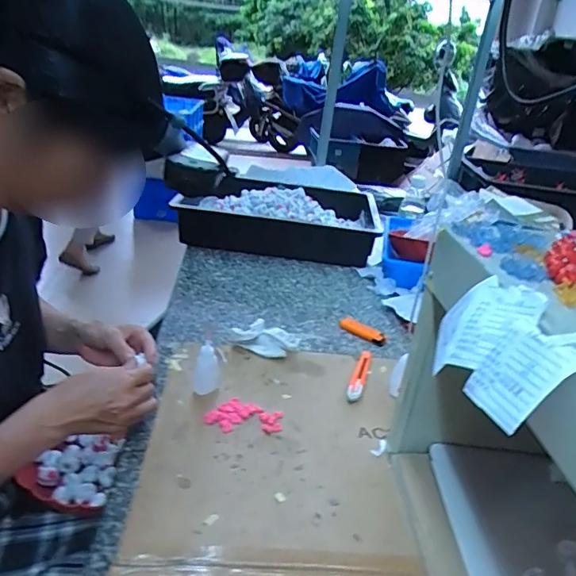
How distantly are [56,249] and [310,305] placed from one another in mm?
1957

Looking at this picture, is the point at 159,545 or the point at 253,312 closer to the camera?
the point at 159,545

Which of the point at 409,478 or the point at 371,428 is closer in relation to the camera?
the point at 409,478

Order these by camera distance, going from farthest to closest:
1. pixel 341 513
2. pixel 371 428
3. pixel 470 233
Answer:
pixel 371 428 > pixel 341 513 > pixel 470 233

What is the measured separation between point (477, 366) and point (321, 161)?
5.160ft

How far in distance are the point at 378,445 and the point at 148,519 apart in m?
0.264

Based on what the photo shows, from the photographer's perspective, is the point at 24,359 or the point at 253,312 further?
the point at 253,312

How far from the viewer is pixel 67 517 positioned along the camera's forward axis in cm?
58.8

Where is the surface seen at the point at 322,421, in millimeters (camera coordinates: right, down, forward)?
(42, 163, 605)

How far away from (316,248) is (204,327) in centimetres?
38.0

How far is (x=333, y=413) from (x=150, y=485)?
9.17 inches

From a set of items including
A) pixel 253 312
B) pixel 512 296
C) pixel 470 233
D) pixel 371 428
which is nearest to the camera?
pixel 512 296

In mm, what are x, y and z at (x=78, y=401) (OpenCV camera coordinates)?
(-212, 115, 504)

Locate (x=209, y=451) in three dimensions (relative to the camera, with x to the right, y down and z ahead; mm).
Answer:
(-85, 177, 540)

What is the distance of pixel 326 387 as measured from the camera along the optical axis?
66.5 cm

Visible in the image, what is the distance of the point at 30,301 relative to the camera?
0.683m

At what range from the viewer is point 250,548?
0.437 meters

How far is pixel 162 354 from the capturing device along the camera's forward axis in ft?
2.399

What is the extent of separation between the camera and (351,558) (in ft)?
1.453

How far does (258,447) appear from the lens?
56.0 centimetres

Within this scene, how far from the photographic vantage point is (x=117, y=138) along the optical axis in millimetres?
517

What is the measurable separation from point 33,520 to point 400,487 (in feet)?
1.386

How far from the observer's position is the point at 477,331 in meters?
0.325
